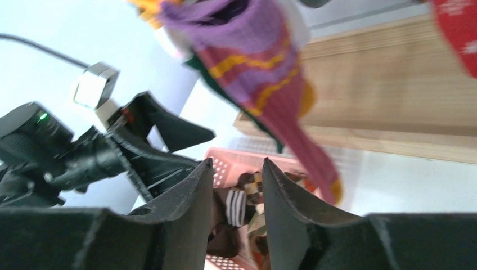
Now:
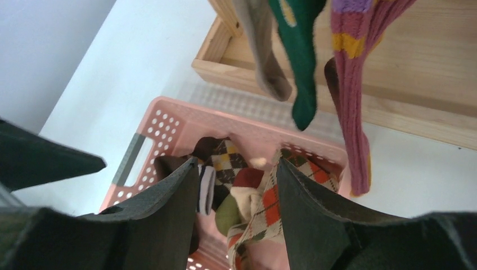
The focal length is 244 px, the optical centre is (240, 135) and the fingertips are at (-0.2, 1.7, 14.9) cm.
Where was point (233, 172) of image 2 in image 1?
[259, 195]
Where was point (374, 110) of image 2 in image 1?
[350, 138]
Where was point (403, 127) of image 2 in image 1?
[377, 148]
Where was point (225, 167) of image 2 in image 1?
[253, 191]
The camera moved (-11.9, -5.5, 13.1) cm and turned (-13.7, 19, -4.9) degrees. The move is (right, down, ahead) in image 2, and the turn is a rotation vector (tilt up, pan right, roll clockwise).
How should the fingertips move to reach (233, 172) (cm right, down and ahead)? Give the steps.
Match in image 1: (259, 195)
Lens distortion: small
Without the rotation = (259, 195) rotated by (13.7, -19, 4.9) degrees = (174, 134)
Shift in x = 174 - 233 = -59 px
Pixels from centre = 174 - 240 = -66 px
Depth = (focal length × move right - pixels from centre × move ahead) / shift = (244 × (-11.9) - (-66) × 13.1) / (-59) = (-2903.6 - (-864.6)) / (-59) = -2039 / (-59) = 34.6 cm
Right of the camera = (x - centre x) × depth / focal length = (233 - 240) × 34.6 / 244 = -1.0 cm
Down from the camera = (y - centre y) × depth / focal length = (172 - 135) × 34.6 / 244 = 5.2 cm
From the fingertips = (right, down, depth) - fingertips = (-1.0, 5.2, 34.6) - (-0.2, 1.7, 14.9) = (-0.8, 3.5, 19.7) cm
Between the fingers? no
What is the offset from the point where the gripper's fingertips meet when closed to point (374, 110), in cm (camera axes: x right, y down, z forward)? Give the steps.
Match in image 1: (350, 138)
Lens distortion: small
Without the rotation = (350, 138) rotated by (13.7, -19, 4.9) degrees = (265, 86)
Shift in x = 265 - 374 = -109 px
Pixels from centre = 265 - 240 = 25 px
Depth = (focal length × move right - pixels from centre × move ahead) / shift = (244 × (-11.9) - 25 × 13.1) / (-109) = (-2903.6 - 327.5) / (-109) = -3231.1 / (-109) = 29.6 cm
Right of the camera = (x - centre x) × depth / focal length = (374 - 240) × 29.6 / 244 = 16.3 cm
Down from the camera = (y - centre y) × depth / focal length = (110 - 135) × 29.6 / 244 = -3.0 cm
From the fingertips = (right, down, depth) - fingertips = (16.3, -3.0, 29.6) - (-0.2, 1.7, 14.9) = (16.5, -4.7, 14.7) cm
Between the fingers? no
